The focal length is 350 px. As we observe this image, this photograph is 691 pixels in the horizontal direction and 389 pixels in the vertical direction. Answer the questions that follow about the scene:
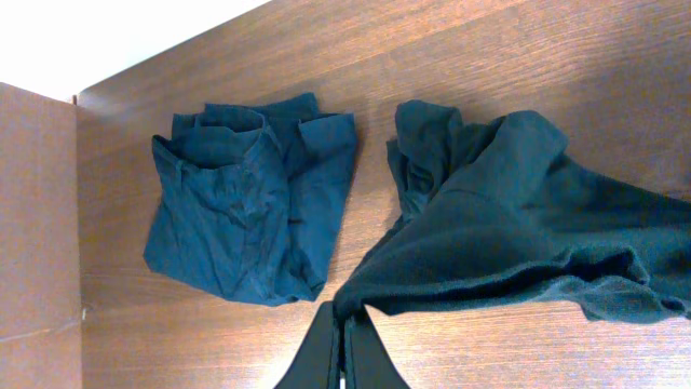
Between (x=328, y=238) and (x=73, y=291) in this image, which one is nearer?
(x=328, y=238)

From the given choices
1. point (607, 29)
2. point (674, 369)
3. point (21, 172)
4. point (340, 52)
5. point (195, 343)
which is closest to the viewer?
point (674, 369)

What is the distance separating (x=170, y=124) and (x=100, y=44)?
170 mm

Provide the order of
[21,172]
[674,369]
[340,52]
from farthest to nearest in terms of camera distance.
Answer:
1. [21,172]
2. [340,52]
3. [674,369]

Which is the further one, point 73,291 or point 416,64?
point 73,291

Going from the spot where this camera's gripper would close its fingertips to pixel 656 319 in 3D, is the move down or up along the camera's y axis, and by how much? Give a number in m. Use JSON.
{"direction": "down", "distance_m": 0.079}

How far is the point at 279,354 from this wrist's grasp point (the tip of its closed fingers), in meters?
0.416

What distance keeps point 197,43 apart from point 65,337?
0.538 metres

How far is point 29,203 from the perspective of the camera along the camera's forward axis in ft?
1.889

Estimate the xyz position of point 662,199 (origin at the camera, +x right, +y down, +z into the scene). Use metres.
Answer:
(0.289, 0.004, 0.318)

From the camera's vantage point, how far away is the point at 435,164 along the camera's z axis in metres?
0.379

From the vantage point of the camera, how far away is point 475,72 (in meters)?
0.405

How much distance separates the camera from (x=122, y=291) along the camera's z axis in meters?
0.579

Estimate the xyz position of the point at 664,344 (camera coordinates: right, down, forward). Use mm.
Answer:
(291, 136, 318)

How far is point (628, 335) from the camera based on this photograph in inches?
12.89

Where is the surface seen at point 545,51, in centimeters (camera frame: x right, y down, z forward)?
(21.8, -15.7, 37.9)

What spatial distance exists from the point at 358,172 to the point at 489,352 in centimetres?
25.1

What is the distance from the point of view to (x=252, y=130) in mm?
429

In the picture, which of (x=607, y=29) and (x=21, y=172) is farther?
(x=21, y=172)

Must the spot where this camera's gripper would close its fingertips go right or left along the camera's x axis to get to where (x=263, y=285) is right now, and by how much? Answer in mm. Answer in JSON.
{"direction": "left", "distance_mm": 99}

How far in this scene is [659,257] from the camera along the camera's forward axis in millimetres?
301

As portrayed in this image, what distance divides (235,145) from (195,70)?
0.211m

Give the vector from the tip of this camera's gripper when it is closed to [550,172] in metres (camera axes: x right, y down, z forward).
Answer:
(0.201, -0.056, 0.248)

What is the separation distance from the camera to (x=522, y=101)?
1.257ft

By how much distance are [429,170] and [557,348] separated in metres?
0.221

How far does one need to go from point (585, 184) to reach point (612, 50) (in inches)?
5.71

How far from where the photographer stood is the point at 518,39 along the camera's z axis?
39.1 centimetres
